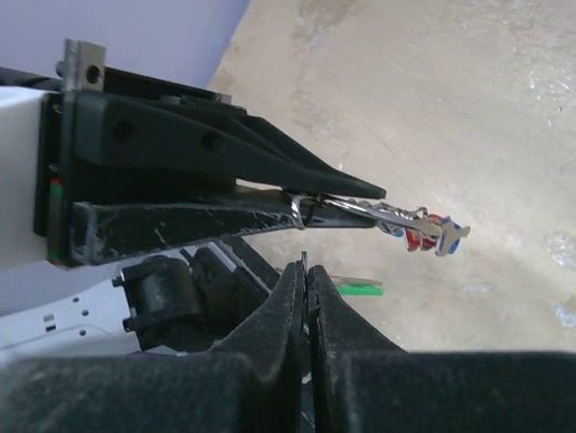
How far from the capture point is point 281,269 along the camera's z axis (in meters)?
0.517

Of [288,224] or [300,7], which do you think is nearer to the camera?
[288,224]

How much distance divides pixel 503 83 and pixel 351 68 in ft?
0.569

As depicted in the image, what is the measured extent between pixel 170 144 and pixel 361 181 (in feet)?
0.274

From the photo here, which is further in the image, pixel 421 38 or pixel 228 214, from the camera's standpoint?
pixel 421 38

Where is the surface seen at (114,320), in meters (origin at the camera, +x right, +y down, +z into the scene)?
(-0.158, 0.095, 0.405)

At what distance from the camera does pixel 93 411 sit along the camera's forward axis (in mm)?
32

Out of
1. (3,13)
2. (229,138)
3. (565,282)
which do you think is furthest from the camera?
(3,13)

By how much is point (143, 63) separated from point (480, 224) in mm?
491

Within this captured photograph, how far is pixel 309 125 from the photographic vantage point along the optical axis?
1.731 feet

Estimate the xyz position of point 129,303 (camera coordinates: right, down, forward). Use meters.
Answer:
(-0.150, 0.082, 0.419)

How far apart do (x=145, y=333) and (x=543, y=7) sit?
1.521ft

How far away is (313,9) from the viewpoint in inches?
21.92

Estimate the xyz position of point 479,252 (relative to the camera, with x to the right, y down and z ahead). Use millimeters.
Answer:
(169, 31, 378)

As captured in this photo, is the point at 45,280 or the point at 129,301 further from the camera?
the point at 45,280

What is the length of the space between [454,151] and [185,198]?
0.310 m

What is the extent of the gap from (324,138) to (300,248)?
0.131m

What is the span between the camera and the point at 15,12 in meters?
0.508

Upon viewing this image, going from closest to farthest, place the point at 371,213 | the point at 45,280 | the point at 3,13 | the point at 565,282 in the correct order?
the point at 371,213 → the point at 565,282 → the point at 3,13 → the point at 45,280

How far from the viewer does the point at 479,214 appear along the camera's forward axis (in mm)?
384

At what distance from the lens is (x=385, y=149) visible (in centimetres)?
45.7

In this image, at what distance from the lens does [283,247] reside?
52.0 cm

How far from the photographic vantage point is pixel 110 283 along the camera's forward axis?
429 mm
